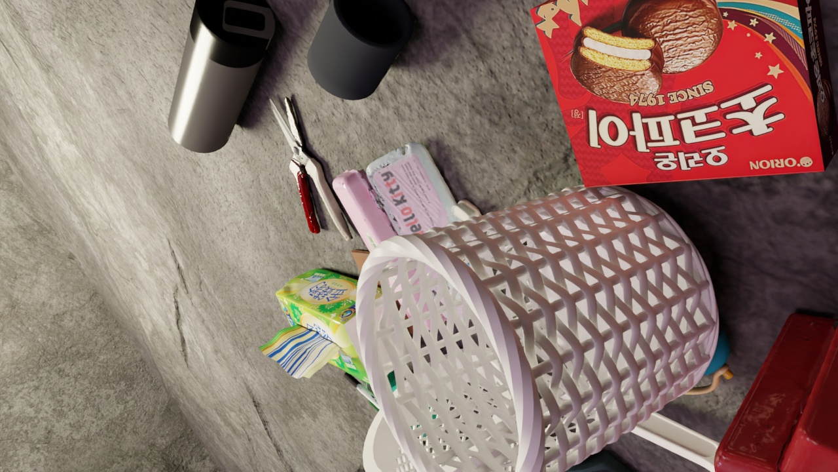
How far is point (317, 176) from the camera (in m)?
0.756
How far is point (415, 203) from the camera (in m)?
0.616
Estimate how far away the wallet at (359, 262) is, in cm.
77.8
